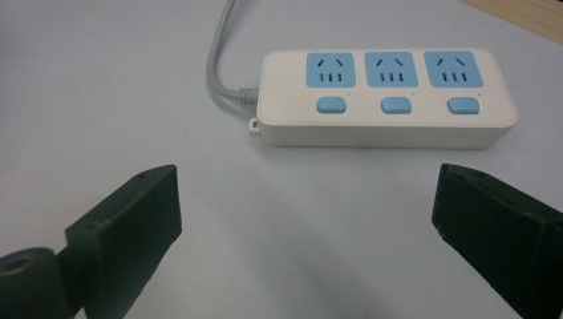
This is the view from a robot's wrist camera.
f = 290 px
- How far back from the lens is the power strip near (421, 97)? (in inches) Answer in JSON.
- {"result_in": 7}
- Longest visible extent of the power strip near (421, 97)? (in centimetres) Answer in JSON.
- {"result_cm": 16}
